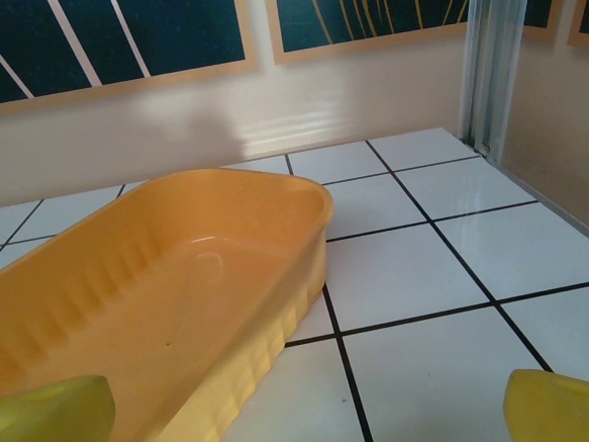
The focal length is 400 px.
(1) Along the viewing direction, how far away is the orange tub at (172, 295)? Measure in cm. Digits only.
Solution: 28.9
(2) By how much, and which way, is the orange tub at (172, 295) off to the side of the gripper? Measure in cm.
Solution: left: 9.3
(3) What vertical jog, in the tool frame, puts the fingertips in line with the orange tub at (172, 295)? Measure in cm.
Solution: down: 8.8
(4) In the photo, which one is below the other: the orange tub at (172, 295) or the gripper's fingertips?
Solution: the gripper's fingertips
